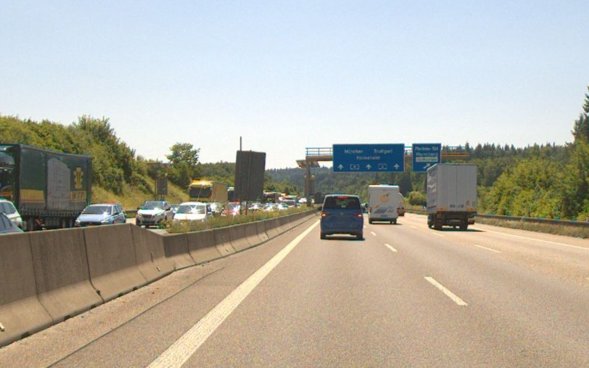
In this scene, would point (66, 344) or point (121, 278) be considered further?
point (121, 278)

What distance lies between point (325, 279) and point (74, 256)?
7049mm

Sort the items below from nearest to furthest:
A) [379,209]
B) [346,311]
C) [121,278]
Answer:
[346,311]
[121,278]
[379,209]

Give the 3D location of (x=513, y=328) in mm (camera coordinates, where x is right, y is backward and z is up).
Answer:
(2798, -12571, -1758)

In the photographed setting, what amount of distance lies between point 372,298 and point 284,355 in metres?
6.70

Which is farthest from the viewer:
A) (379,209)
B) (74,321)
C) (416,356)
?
(379,209)

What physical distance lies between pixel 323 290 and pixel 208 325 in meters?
5.43

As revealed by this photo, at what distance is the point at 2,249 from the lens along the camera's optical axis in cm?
1158

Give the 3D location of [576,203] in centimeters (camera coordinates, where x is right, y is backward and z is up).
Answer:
(1989, -6910, -128)

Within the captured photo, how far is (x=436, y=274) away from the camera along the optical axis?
22216mm

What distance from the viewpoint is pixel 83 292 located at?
48.4 feet

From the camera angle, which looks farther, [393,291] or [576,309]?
[393,291]

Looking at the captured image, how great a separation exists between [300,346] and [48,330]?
340 centimetres

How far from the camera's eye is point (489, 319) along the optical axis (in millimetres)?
13458

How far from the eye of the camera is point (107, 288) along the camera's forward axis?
52.4 feet

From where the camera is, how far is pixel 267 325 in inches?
503

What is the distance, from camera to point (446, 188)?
60.8 meters

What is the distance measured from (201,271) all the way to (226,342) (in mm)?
11390

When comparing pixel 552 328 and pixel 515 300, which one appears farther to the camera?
pixel 515 300

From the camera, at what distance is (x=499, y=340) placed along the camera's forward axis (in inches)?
447

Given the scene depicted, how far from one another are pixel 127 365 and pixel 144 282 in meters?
9.08

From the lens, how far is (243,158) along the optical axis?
42941 millimetres

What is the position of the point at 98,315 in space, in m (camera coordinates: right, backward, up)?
(-2.70, -13.93, -1.74)
